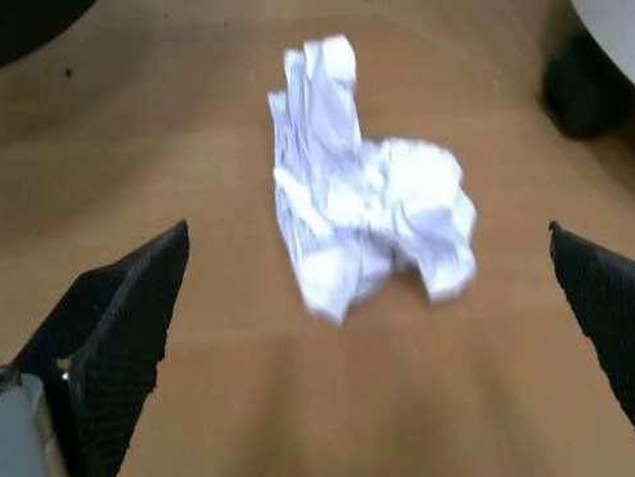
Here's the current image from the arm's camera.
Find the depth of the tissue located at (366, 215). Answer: about 24 centimeters
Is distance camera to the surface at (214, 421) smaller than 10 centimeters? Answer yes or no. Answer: no
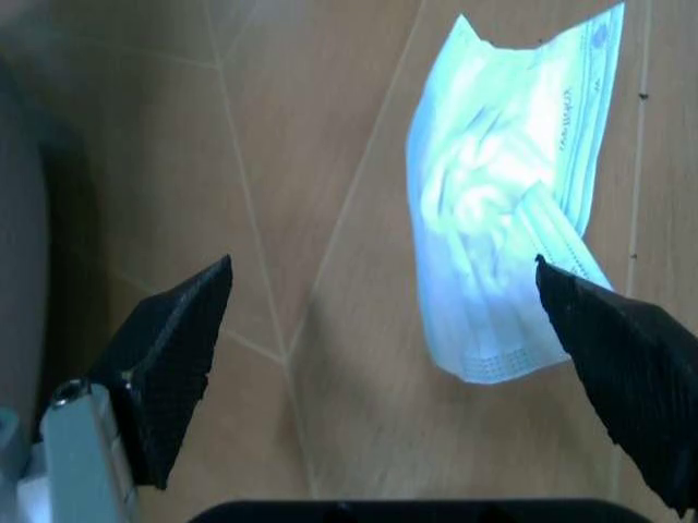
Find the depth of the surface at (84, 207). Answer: about 25 centimeters
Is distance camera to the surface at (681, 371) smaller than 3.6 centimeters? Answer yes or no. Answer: no
